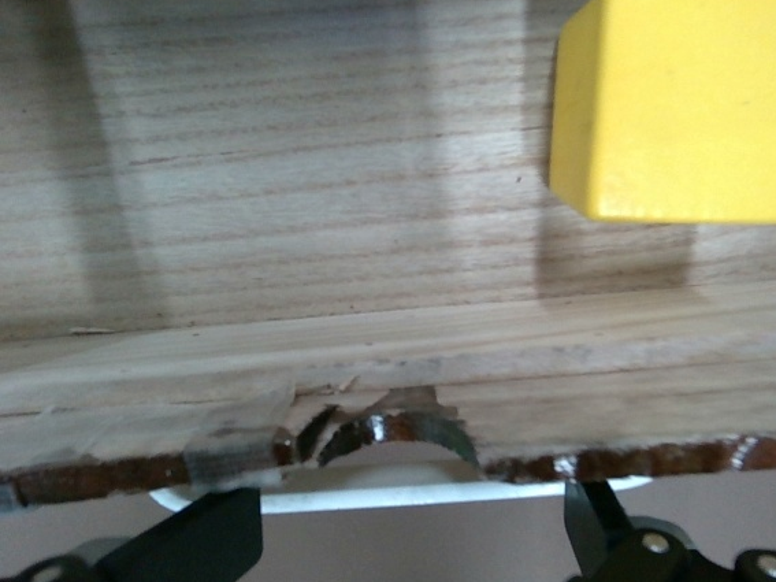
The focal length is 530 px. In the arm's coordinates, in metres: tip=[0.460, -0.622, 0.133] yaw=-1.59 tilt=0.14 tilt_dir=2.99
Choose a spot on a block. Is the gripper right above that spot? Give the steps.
Block: pixel (691, 91)
Where the gripper would land: (408, 482)
Gap right in the picture ≈ 0.066 m
Gap up in the picture ≈ 0.110 m
Picture right, in the arm's axes = (cos(yaw), sin(yaw)) = (cos(-1.59), sin(-1.59)) = (-0.019, -1.000)
Picture up, in the arm's axes = (-sin(yaw), cos(yaw)) = (1.000, -0.019)
Move = gap right · picture right + gap up · picture up = 0.066 · (-0.019, -1.000) + 0.110 · (1.000, -0.019) = (0.109, -0.068) m
Goal = tip + move = (0.460, -0.622) + (0.109, -0.068) = (0.569, -0.690) m
Distance to move = √(0.109² + (-0.068)²) = 0.128 m
Lined up (within 0.02 m)? 0.128 ≥ 0.02, so no
